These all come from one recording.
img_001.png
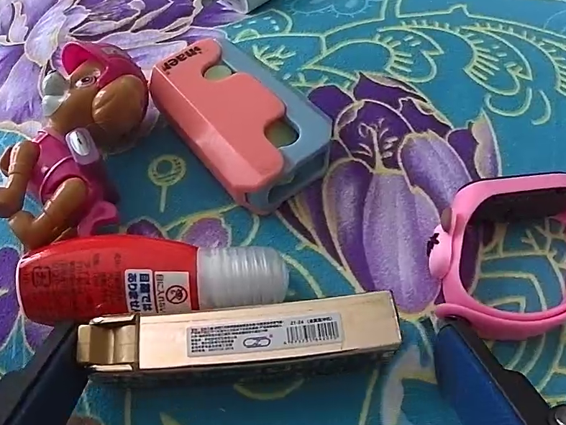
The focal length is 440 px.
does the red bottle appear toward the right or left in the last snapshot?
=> left
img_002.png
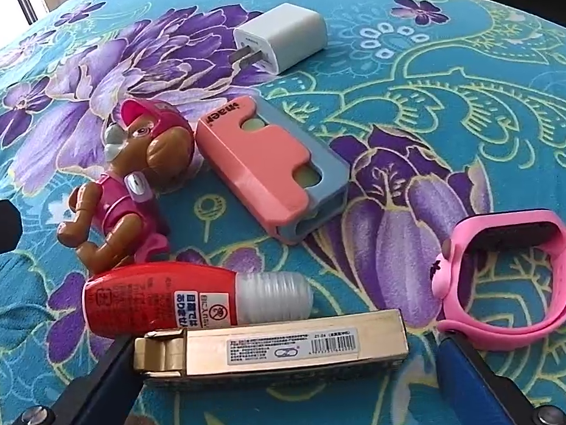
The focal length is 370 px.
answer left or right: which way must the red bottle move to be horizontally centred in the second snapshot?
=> right
